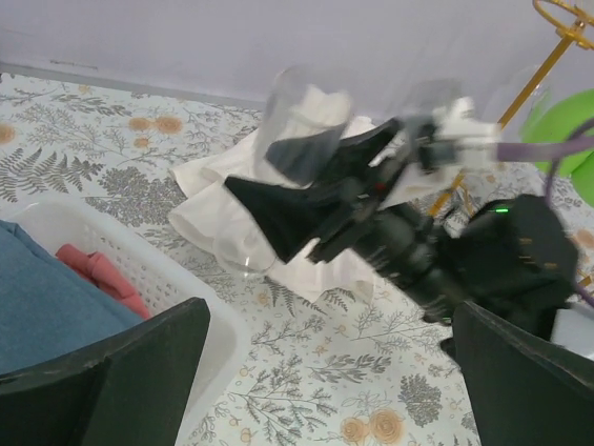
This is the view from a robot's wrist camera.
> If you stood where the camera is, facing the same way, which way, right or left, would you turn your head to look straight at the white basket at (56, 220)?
Left.
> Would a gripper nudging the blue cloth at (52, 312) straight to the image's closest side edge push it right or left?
Left.
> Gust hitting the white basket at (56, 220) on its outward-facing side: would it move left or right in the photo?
Right.
